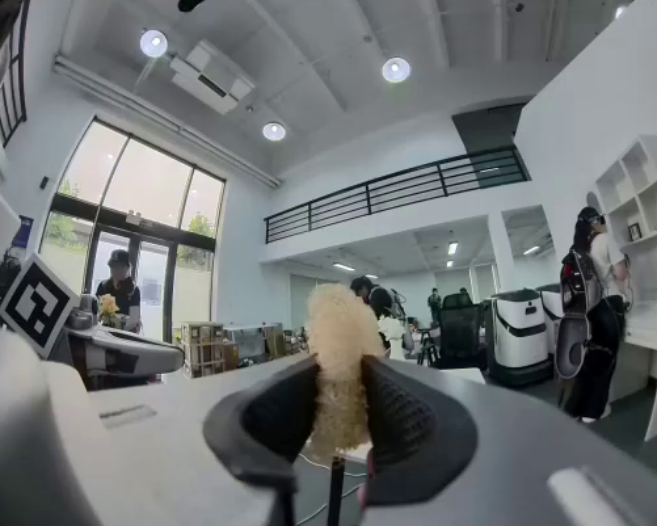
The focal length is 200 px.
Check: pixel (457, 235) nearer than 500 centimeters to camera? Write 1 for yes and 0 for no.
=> 1
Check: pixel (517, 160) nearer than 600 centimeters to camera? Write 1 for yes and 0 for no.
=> 1
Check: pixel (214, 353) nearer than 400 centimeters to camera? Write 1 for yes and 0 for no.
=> 1
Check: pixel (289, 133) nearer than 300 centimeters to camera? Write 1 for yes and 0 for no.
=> 0
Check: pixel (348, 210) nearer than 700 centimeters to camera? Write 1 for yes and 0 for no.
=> 1
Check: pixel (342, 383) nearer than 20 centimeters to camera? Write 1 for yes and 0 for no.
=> 1
